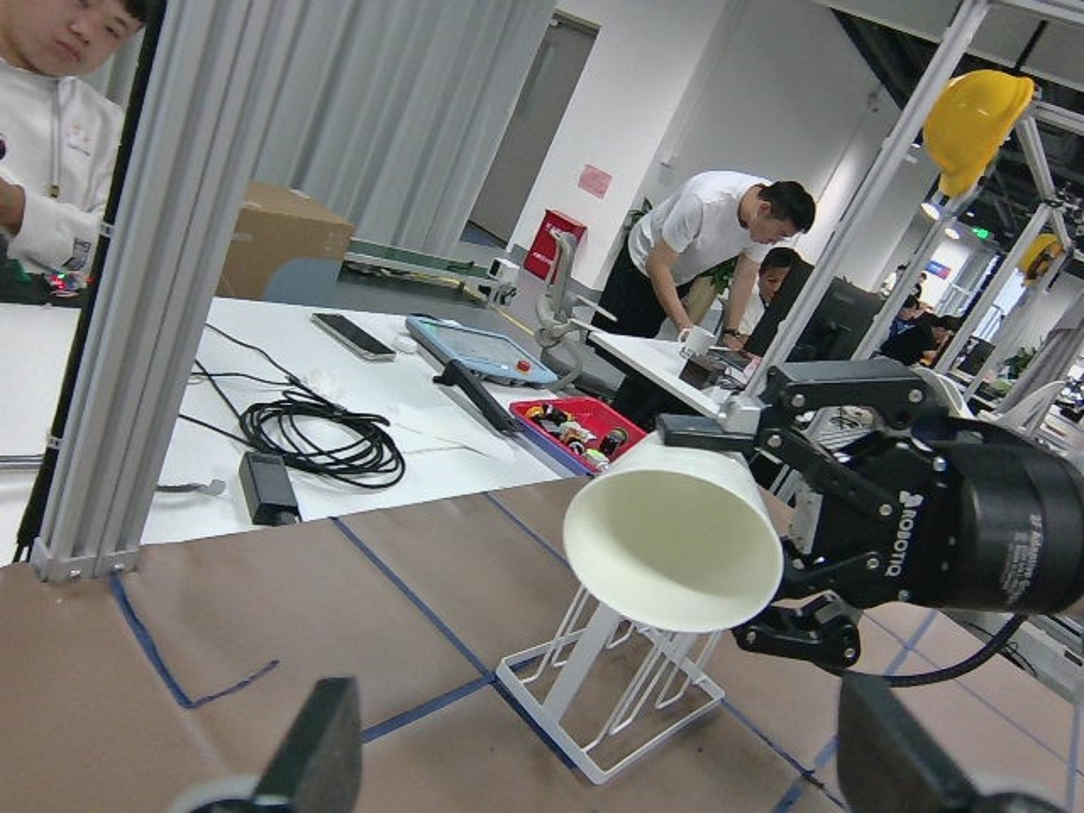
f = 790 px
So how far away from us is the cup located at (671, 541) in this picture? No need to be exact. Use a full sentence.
The cup located at (671, 541) appears at a camera distance of 33 cm.

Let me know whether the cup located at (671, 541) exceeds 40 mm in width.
Yes

